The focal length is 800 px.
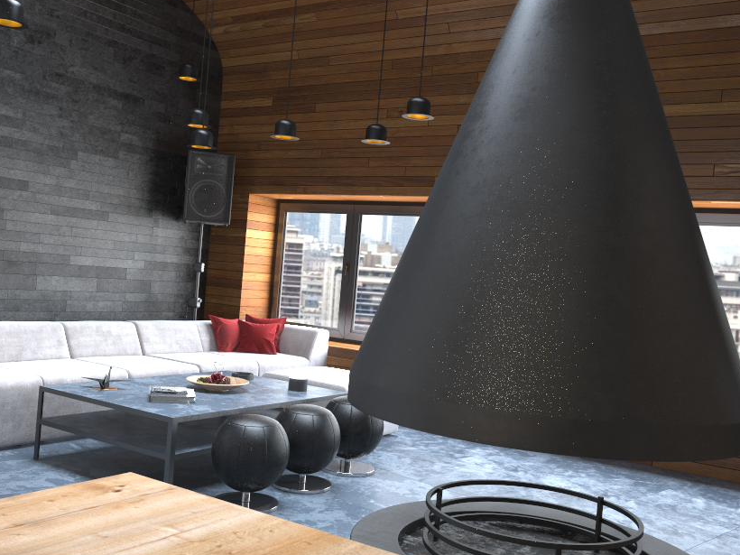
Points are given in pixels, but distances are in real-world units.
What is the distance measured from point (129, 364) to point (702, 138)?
4.46m

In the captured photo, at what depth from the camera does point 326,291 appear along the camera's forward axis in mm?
8166

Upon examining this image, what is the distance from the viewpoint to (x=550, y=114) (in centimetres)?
219

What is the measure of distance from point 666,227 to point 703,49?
14.2 feet

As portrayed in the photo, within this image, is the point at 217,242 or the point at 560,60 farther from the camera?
the point at 217,242

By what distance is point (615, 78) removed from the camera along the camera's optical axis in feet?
7.31

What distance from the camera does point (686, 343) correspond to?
2.03 m

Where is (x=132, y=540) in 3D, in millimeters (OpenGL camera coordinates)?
(-432, -477, -1449)

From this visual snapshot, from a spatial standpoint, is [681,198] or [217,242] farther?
[217,242]

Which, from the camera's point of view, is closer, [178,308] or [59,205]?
[59,205]

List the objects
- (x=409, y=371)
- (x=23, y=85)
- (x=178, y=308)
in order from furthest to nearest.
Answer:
(x=178, y=308) > (x=23, y=85) > (x=409, y=371)

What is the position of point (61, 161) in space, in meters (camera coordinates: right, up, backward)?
(-2.66, 1.01, -6.86)

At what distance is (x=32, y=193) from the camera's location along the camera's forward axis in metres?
6.64

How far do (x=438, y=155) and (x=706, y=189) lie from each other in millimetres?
2219

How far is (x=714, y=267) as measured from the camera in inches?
243

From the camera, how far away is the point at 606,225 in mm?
2068

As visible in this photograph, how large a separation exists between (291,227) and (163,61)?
2.09m

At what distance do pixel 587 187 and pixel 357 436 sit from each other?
306cm

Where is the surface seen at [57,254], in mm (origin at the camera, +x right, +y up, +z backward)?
(-2711, 204, -6889)

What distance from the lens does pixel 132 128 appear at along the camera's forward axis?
7471 mm

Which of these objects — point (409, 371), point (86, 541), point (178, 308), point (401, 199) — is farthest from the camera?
point (178, 308)

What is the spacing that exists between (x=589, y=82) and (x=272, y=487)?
3071 millimetres

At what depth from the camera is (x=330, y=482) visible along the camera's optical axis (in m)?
4.63
